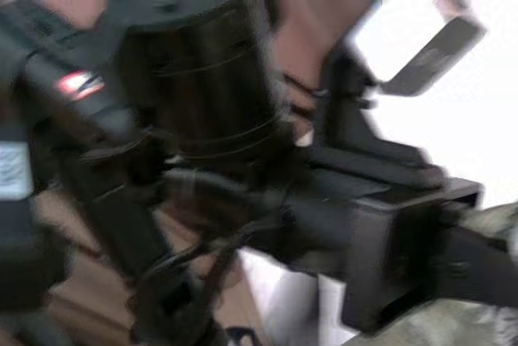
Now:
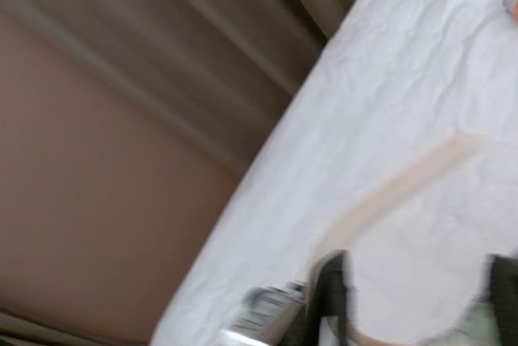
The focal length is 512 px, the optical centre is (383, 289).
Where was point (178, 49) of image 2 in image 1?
out of view
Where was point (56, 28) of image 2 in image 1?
out of view
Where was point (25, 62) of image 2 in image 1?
out of view
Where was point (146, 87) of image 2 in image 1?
out of view
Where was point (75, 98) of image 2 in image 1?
out of view
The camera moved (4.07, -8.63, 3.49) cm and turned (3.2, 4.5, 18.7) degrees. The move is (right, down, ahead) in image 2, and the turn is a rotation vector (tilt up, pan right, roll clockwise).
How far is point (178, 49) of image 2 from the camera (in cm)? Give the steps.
Match in image 1: out of view, so can't triangulate
Depth ≈ 142.0 cm
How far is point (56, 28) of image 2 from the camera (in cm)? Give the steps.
Match in image 1: out of view, so can't triangulate
Depth ≈ 122.9 cm
